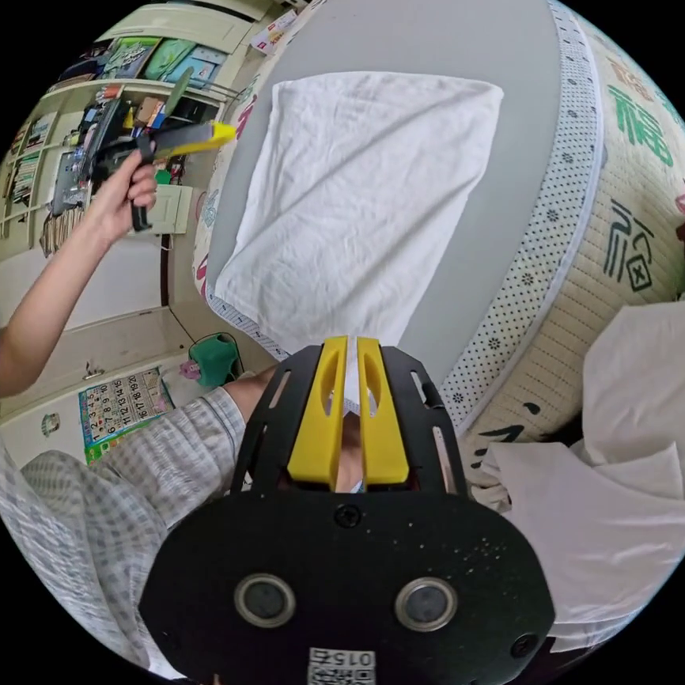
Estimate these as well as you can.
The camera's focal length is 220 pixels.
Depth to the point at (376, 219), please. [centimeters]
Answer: 21.3 centimeters
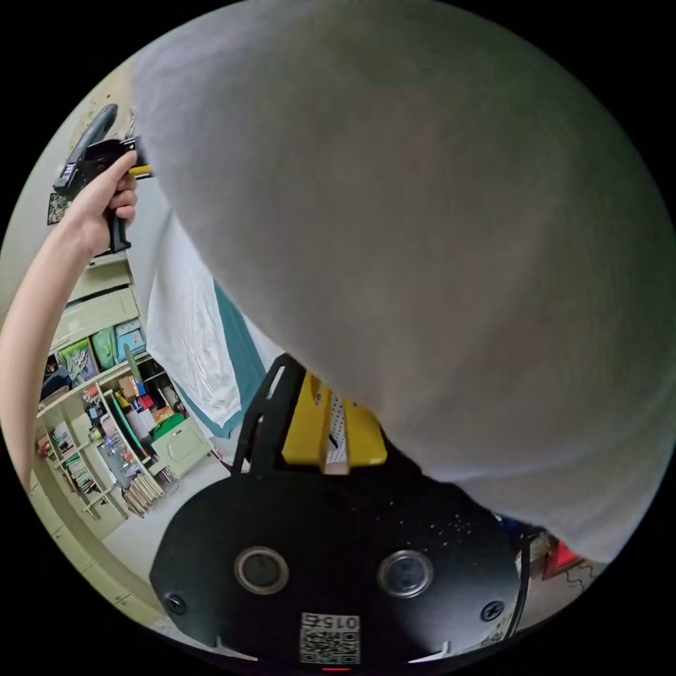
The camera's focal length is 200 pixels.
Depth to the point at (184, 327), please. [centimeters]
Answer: 30.6 centimeters
